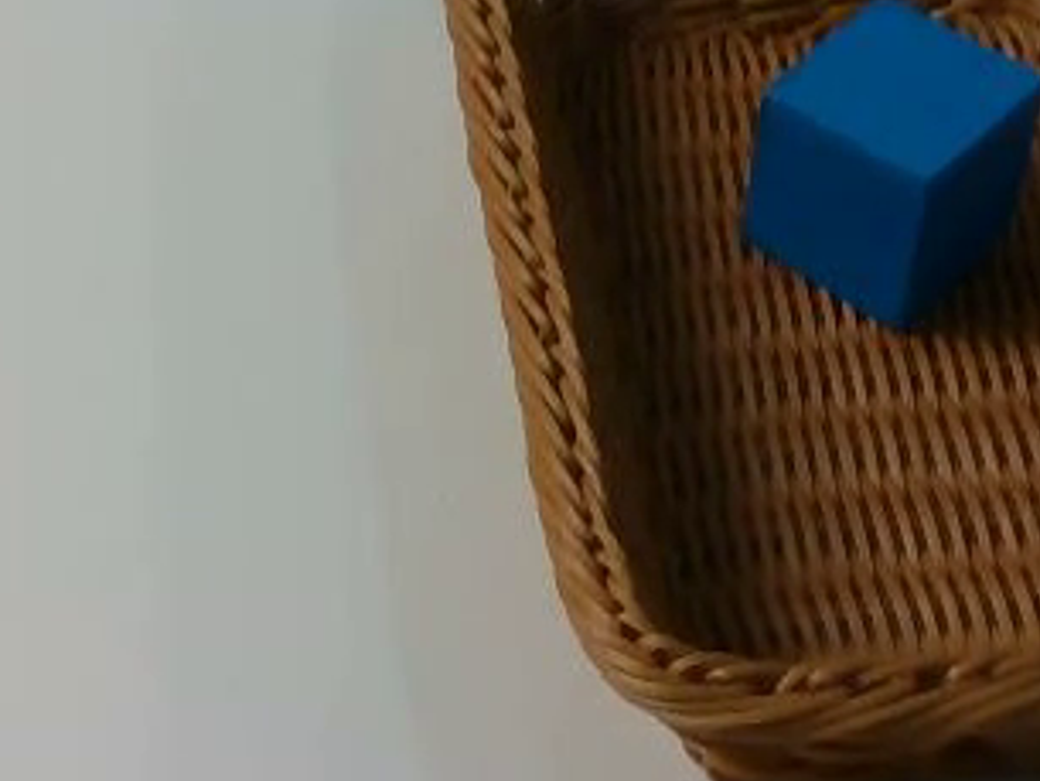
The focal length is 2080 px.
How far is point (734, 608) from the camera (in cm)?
47.6
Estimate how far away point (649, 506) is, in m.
0.496
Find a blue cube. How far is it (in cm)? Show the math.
Position in the image: (891, 151)
Opposite edges: (821, 286), (952, 31)
Apparent size = sqrt((952 - 821)**2 + (286 - 31)**2) = 287 px
Real size ~ 7.1 cm
Depth = focal length * real size / apparent size = 2080 * 7.1 / 287 = 51.5 cm
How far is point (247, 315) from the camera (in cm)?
55.4
